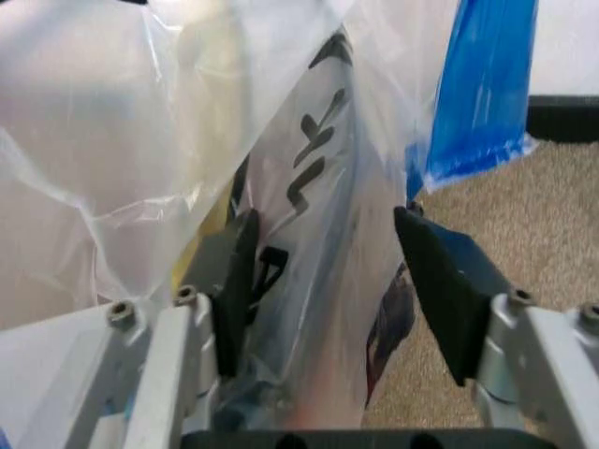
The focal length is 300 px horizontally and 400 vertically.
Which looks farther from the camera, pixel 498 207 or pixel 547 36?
pixel 498 207

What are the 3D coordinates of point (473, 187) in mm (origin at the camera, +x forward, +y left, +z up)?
(372, -217, 36)

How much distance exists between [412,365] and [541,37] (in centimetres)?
27.6

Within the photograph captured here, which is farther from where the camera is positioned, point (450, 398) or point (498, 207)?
point (498, 207)

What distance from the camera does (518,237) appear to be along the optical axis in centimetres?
33.7

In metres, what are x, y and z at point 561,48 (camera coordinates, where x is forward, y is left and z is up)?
(0.297, -0.260, 0.132)

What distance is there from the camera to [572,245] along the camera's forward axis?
0.320m

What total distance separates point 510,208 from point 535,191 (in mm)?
32

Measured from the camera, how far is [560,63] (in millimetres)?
307

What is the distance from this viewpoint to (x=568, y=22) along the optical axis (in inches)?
11.10

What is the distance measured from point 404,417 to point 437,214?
0.596 feet

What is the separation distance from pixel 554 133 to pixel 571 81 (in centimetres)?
5.2

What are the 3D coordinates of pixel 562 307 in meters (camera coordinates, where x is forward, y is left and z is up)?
(0.300, -0.265, -0.060)

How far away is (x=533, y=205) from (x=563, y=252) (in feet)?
0.158

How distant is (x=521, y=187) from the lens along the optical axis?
356 millimetres

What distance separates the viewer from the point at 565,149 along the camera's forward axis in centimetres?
35.8

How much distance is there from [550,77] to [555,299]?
17.4cm

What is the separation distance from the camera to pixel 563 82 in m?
0.317

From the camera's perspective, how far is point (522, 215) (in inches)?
13.55

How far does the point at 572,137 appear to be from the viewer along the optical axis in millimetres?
352
